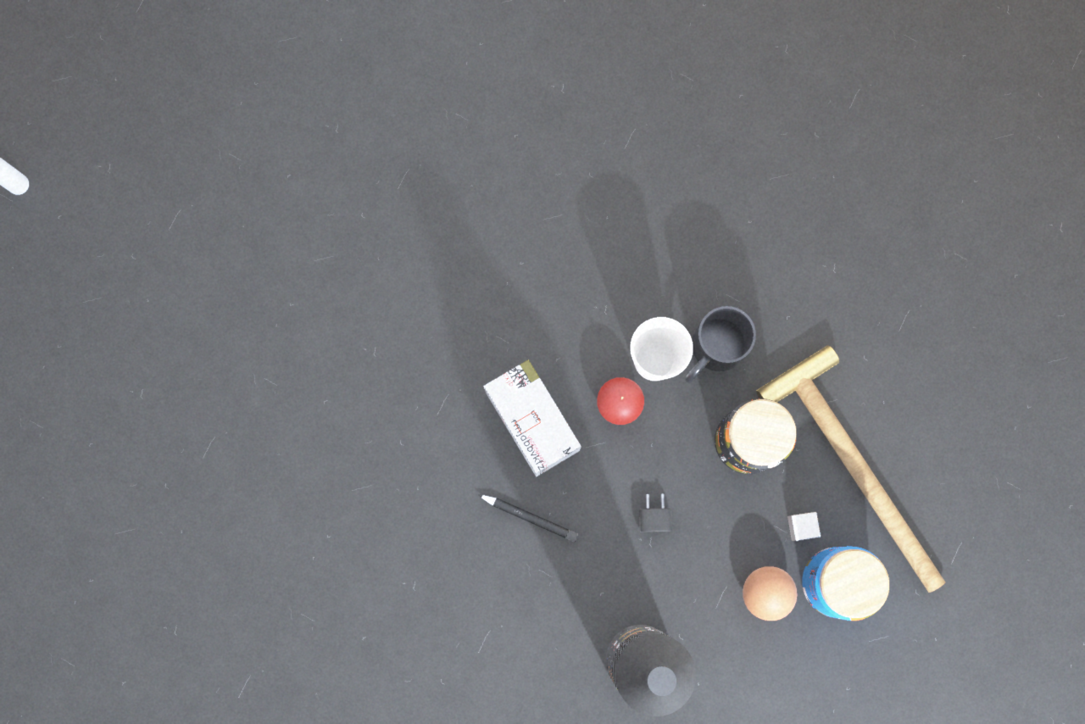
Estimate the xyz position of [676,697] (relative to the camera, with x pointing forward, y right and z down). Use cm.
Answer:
(148.2, 14.3, 35.9)

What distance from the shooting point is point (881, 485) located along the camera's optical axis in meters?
1.757

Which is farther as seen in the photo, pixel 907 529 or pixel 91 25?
pixel 91 25

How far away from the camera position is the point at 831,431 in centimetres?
176.2

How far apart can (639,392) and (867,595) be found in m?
0.370

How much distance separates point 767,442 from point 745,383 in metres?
0.158

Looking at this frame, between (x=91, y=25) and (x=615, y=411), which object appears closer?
(x=615, y=411)

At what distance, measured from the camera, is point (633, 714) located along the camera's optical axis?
1735mm

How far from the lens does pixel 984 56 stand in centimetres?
185.9

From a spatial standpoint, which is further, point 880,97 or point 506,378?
point 880,97

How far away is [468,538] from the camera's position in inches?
69.52

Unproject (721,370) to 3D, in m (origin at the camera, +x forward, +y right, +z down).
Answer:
(1.792, 0.232, 0.012)

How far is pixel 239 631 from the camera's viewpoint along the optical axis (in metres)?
1.749

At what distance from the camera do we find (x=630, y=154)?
1839 mm

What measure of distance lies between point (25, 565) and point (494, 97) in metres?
0.857

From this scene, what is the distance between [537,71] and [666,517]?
0.617 metres

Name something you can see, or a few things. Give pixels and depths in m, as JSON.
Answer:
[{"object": "mug", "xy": [721, 340], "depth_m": 1.799}, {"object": "bottle", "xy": [650, 670], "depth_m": 1.450}]

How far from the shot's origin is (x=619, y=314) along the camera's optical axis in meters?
1.808
